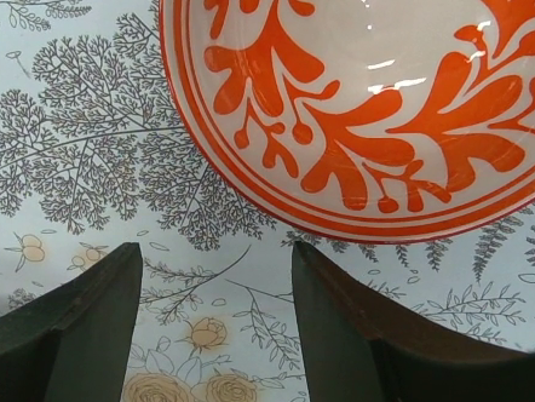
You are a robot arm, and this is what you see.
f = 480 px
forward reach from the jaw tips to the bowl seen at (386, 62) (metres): 0.05
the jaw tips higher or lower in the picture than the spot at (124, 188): lower
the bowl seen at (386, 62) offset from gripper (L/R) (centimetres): right by 5
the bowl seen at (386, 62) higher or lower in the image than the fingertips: higher
